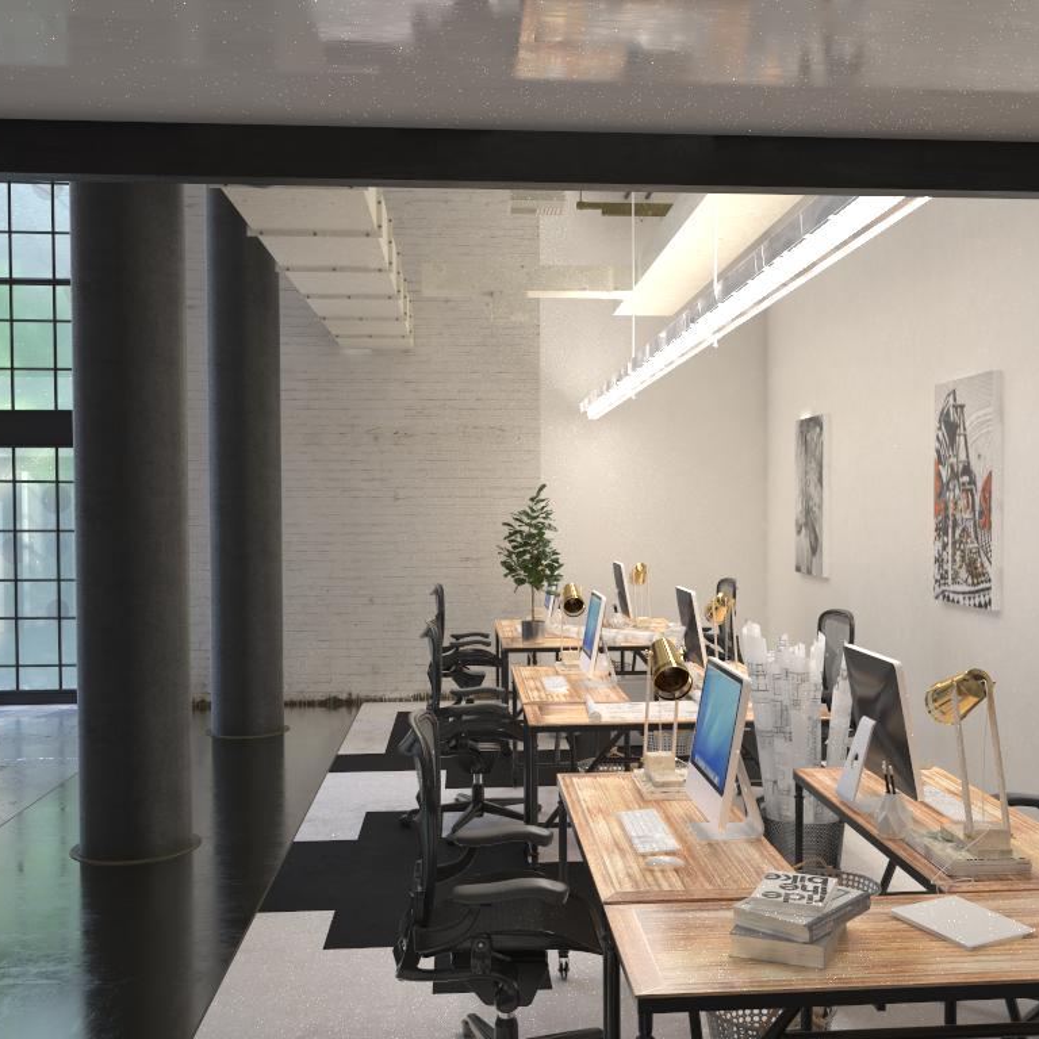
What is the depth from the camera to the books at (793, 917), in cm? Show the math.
Edge pixels: (734, 922), (870, 904)
Real size across the view ~ 29.7 cm
Apparent size = sqrt((870 - 734)**2 + (922 - 904)**2) = 137 px
Focal length ~ 1200 px
Distance from the camera = focal length * real size / apparent size = 1200 * 29.7 / 137 = 260.1 cm
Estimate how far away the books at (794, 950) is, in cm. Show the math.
Edge pixels: (730, 945), (837, 945)
Real size across the view ~ 23.1 cm
Apparent size = 837 - 730 = 107 px
Distance from the camera = focal length * real size / apparent size = 1200 * 23.1 / 107 = 259.1 cm
